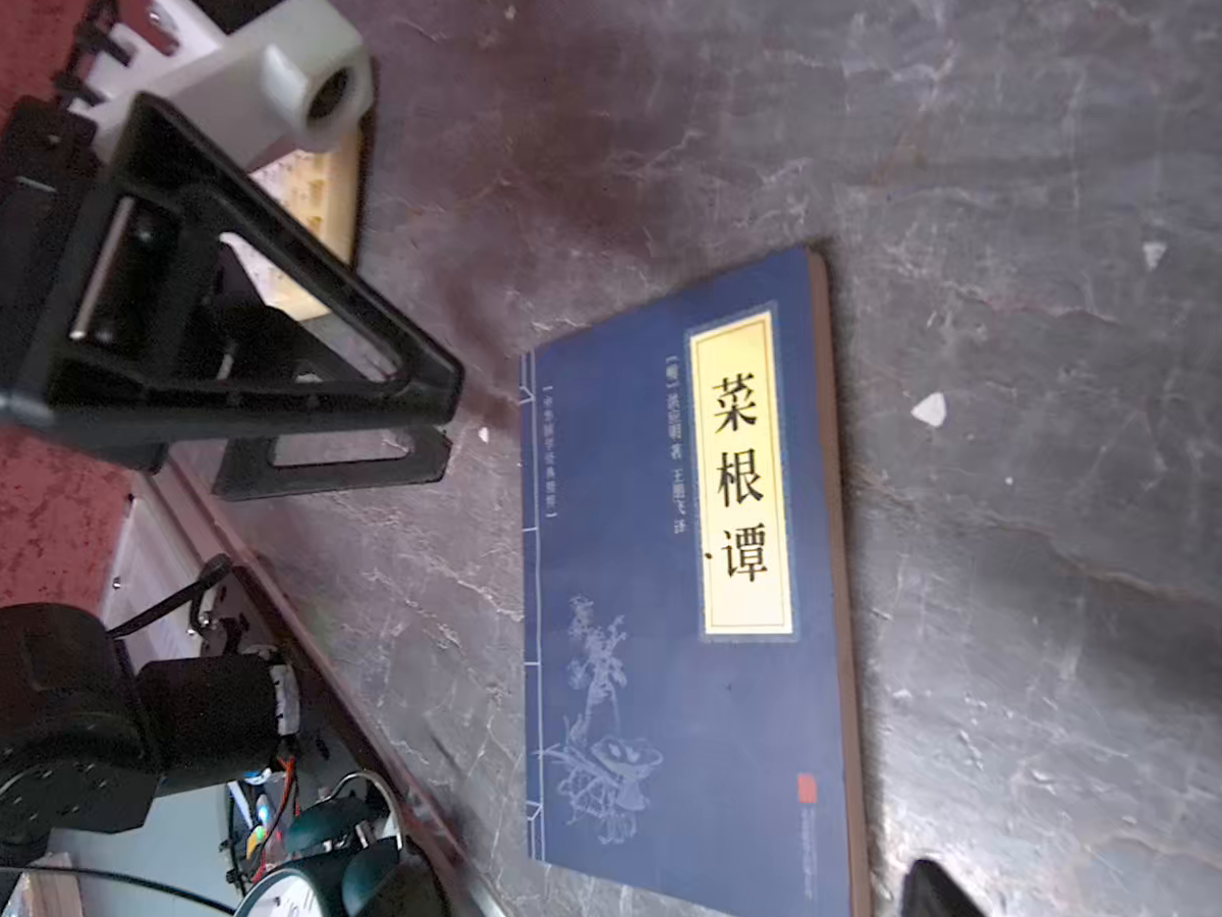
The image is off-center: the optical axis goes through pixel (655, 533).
Write the position of the yellow label relative to the camera as x, y, z, in meters, using the axes x right, y down, z forward. -> (0.027, -0.032, 0.219)
Report x, y, z in meters for the close book, relative to the camera, with axes x right, y down, z forward. -> (0.012, 0.045, 0.225)
